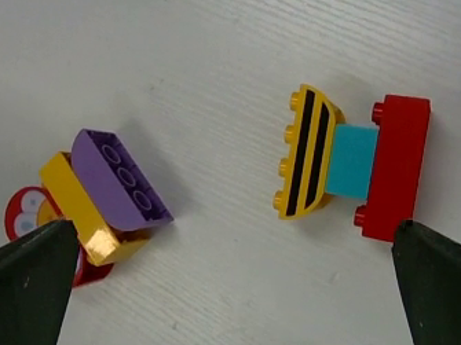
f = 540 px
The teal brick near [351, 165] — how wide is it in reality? 18 mm
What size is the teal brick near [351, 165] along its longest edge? 31 mm
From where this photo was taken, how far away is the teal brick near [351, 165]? 239 mm
